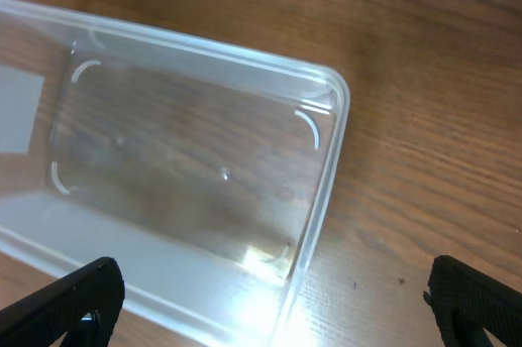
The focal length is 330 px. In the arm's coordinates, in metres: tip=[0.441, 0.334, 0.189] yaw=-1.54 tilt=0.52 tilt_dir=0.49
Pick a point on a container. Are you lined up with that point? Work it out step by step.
Container: pixel (145, 136)
Spot straight below the gripper: (325, 211)
Gap right in the picture ≈ -0.179 m
Gap up in the picture ≈ 0.070 m
Picture right, in the arm's axes = (cos(yaw), sin(yaw)) = (cos(-1.54), sin(-1.54)) = (0.031, -1.000)
Picture up, in the arm's axes = (-sin(yaw), cos(yaw)) = (1.000, 0.031)
Move = gap right · picture right + gap up · picture up = -0.179 · (0.031, -1.000) + 0.070 · (1.000, 0.031) = (0.064, 0.181) m
Goal = tip + move = (0.441, 0.334) + (0.064, 0.181) = (0.505, 0.515) m
Length of the move = √(0.064² + 0.181²) = 0.192 m
Lined up (within 0.02 m)? 0.192 ≥ 0.02, so no
